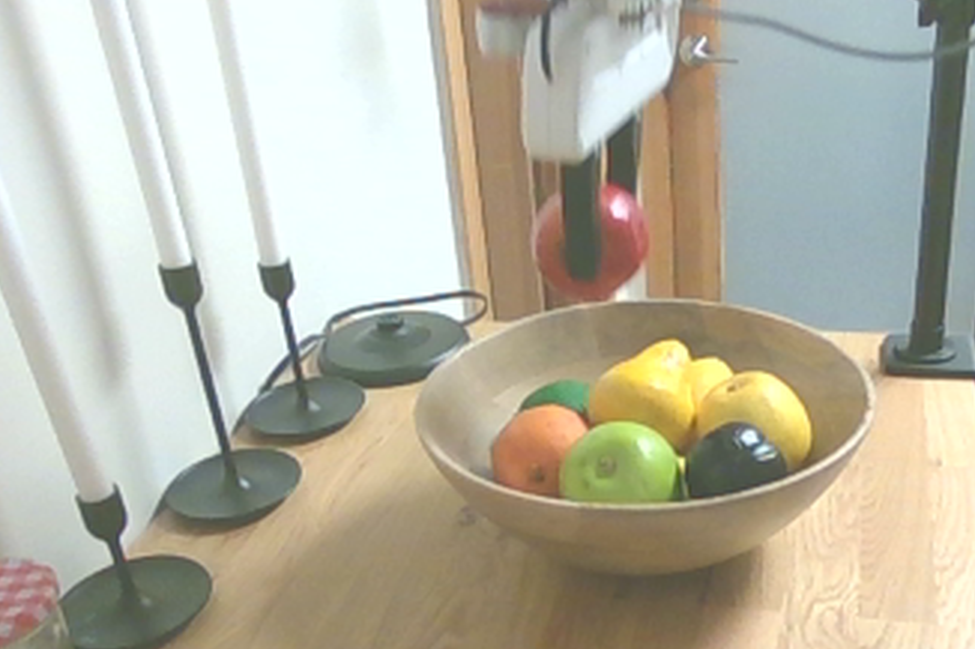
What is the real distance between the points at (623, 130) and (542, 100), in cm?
14.1
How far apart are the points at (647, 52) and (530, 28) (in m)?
0.14
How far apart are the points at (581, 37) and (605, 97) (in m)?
0.06
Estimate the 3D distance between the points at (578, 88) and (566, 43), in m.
0.03
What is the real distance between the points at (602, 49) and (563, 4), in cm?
4.7
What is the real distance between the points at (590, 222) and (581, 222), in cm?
0.6
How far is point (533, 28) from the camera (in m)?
0.65
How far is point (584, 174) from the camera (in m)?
0.74
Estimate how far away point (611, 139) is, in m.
0.80
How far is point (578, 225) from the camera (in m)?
0.77
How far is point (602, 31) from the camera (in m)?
0.68
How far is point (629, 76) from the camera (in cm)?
73.4
